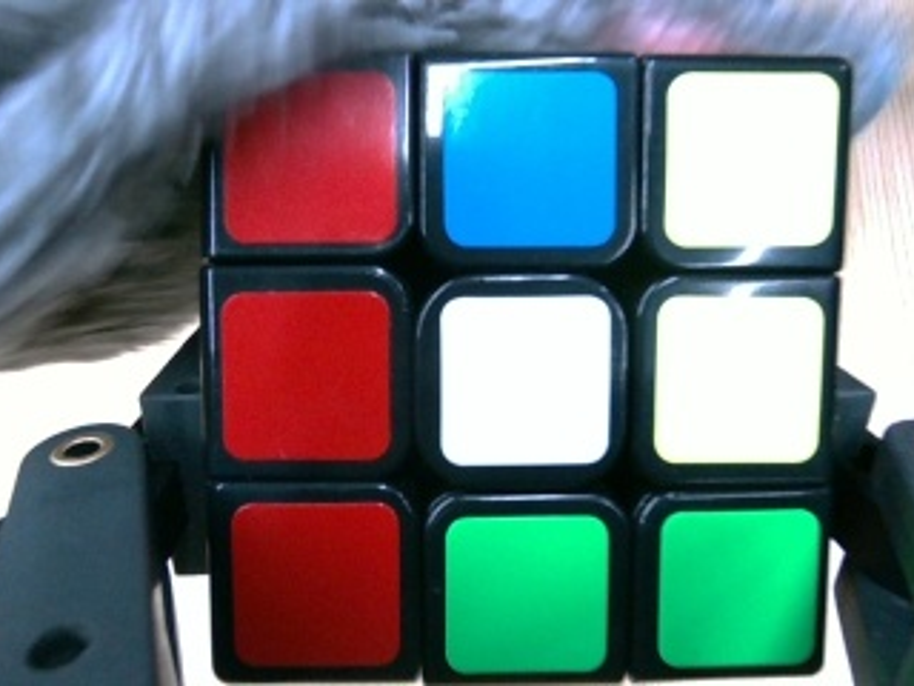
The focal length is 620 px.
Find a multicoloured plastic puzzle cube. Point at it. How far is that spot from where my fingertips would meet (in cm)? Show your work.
Where the fingertips would meet: pixel (489, 354), depth: about 11.2 cm
Multicoloured plastic puzzle cube: pixel (521, 281), depth: about 7.0 cm
Ahead = object depth - fingertip depth = 7.0 - 11.2 = -4.2 cm
Right of the fingertips: about 0.0 cm
Down from the fingertips: about -0.9 cm
Straight-line distance = sqrt(ahead^2 + right^2 + down^2) = sqrt((-4.2)^2 + 0.0^2 + (-0.9)^2) = 4.3 cm
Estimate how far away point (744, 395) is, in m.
0.07
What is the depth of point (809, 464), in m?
0.07
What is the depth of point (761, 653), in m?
0.07
